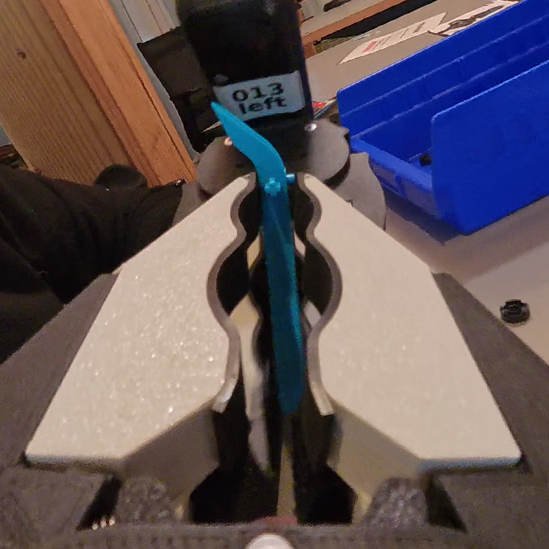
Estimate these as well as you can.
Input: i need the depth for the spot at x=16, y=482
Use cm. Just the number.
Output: 6.4
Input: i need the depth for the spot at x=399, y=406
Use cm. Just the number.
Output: 7.2
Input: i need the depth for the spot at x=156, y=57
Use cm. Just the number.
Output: 244.3
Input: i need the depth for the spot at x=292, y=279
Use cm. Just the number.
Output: 14.2
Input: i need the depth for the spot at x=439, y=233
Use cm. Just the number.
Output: 39.8
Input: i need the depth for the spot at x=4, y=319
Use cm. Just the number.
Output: 30.1
